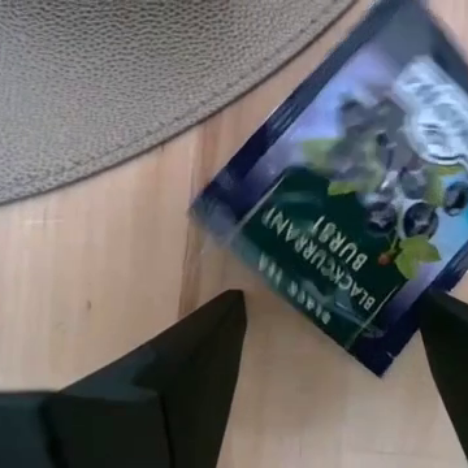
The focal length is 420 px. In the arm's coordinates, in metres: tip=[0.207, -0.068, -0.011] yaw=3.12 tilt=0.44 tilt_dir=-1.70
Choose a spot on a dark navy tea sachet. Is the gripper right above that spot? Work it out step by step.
Dark navy tea sachet: at (377, 213)
Spot straight below the gripper: (334, 311)
Error right in the image: about 0.010 m
Error up in the image: about 0.024 m
Image right, in the arm's axes = (cos(yaw), sin(yaw)) = (cos(3.12), sin(3.12)) = (-1.000, 0.022)
Image up, in the arm's axes = (-sin(yaw), cos(yaw)) = (-0.022, -1.000)
Move = error right * image right + error up * image up = 0.010 * (-1.000, 0.022) + 0.024 * (-0.022, -1.000) = (-0.011, -0.024) m
New position = tip + move = (0.207, -0.068) + (-0.011, -0.024) = (0.196, -0.092) m
Distance to move = sqrt((-0.011)^2 + (-0.024)^2) = 0.026 m
Lined up (within 0.02 m)? 0.026 >= 0.02, so no
